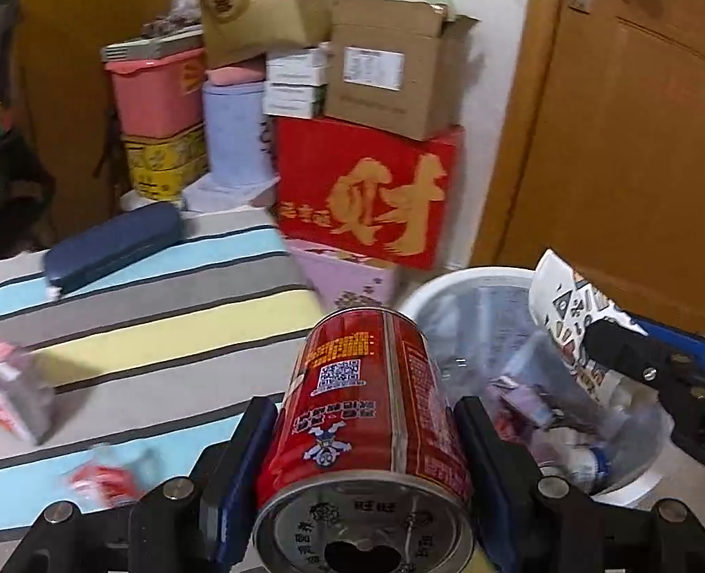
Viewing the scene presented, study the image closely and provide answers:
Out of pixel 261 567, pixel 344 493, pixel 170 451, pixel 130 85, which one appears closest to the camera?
pixel 344 493

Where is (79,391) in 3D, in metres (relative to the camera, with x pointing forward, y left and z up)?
(0.235, 0.184, -0.069)

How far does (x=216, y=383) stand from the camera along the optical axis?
257 millimetres

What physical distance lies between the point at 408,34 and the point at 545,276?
0.640 m

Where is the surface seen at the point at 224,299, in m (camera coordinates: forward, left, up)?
(0.321, 0.100, -0.010)

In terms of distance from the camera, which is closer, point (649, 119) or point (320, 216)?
point (649, 119)

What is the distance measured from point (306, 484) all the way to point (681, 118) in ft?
3.199

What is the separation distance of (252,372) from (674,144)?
3.033ft

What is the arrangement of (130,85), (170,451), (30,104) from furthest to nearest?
(130,85) → (30,104) → (170,451)

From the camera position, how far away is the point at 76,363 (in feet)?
0.833

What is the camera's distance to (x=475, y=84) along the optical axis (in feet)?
2.718

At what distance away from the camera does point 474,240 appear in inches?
40.77

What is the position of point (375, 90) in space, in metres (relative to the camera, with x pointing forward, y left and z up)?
(0.754, -0.043, 0.377)

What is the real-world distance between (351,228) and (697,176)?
2.685ft

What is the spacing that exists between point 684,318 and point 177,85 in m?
1.390

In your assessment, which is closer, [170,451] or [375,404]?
[375,404]

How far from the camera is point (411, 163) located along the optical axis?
2.704 ft

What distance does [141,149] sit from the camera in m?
0.922

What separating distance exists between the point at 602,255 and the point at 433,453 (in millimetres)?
1001

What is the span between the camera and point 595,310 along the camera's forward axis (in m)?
0.171

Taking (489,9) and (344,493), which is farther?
(489,9)

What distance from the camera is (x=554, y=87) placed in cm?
73.3

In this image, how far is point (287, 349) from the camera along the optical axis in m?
0.286
